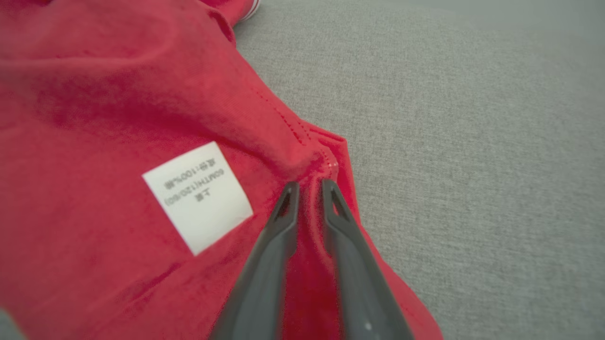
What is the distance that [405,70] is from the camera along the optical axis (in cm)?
18.3

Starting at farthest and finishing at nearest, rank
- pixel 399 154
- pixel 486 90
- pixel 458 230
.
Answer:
pixel 486 90 > pixel 399 154 > pixel 458 230

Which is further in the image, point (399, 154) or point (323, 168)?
point (399, 154)

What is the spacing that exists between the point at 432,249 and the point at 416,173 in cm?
4.1

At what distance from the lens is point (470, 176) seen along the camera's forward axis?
0.131 m

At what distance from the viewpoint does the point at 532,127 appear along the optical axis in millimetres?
154

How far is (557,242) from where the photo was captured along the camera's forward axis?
0.112 metres

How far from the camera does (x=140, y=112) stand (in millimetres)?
92

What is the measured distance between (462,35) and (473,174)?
6.77 inches

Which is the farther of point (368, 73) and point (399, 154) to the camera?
point (368, 73)

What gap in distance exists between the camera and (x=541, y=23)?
256 mm

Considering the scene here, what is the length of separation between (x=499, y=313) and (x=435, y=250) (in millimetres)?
35

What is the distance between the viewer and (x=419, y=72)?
0.597 ft

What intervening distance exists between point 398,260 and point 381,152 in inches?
2.38

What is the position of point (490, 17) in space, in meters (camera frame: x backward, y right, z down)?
(-0.256, 0.214, -0.172)

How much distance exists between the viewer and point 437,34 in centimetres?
22.1

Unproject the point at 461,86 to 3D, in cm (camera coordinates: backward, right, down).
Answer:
(-17.4, 12.0, -6.3)

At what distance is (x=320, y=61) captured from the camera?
0.608 feet

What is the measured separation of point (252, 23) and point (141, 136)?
0.582 feet

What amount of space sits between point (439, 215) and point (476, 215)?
0.020 metres

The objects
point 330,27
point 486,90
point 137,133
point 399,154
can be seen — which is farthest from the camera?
point 330,27

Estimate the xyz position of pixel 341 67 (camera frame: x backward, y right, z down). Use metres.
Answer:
(-0.181, 0.030, -0.078)
